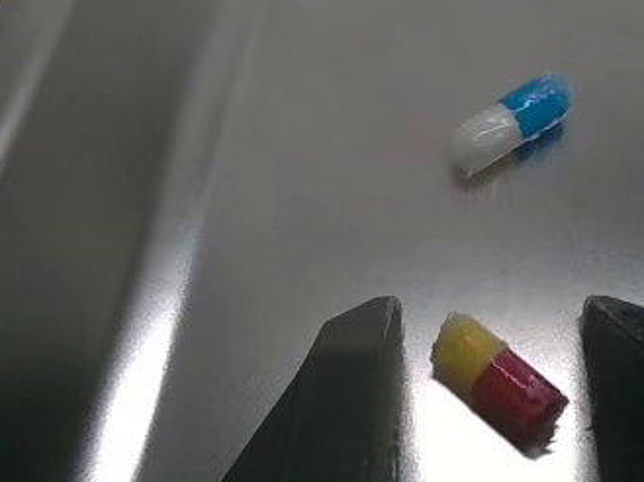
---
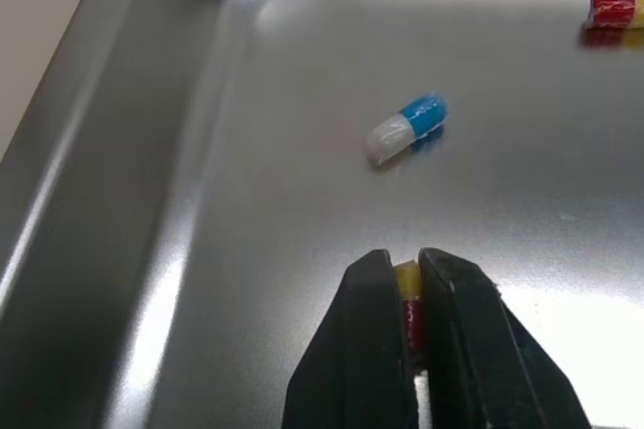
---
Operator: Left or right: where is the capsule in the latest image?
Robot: right
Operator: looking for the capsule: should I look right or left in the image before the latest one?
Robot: right
